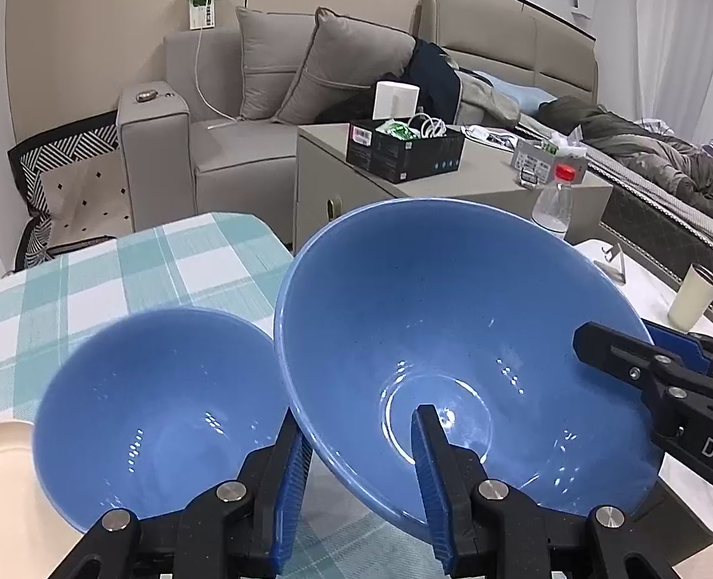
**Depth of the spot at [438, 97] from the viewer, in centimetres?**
126.6 centimetres

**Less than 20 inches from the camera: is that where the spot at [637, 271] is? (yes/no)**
No

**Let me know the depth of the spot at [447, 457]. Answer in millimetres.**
91 millimetres

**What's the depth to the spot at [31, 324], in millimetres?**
346 millimetres

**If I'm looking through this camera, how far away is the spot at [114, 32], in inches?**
43.2 inches

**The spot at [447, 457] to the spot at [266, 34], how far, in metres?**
1.544 metres

